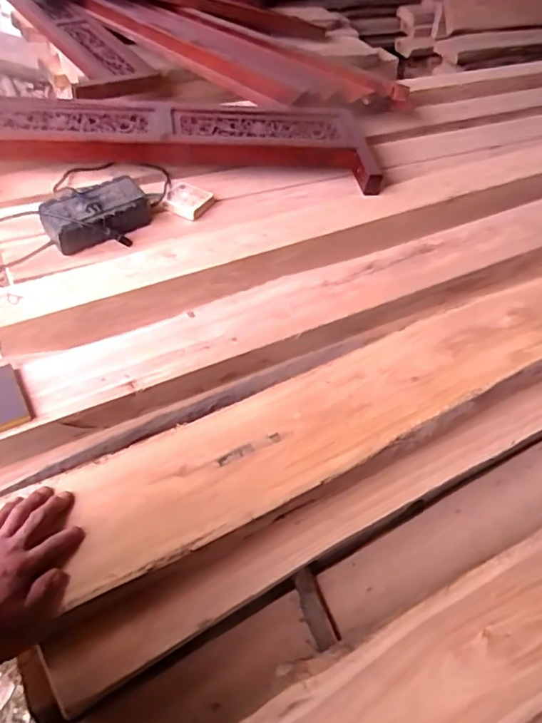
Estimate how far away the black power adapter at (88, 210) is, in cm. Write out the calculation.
Edges: (44, 230), (150, 204)
Real size ≈ 23.1 cm
Apparent size = √((150 - 44)² + (230 - 204)²) = 109 px
Focal length ≈ 550 px
Depth = focal length · real size / apparent size = 550 · 23.1 / 109 = 116.6 cm
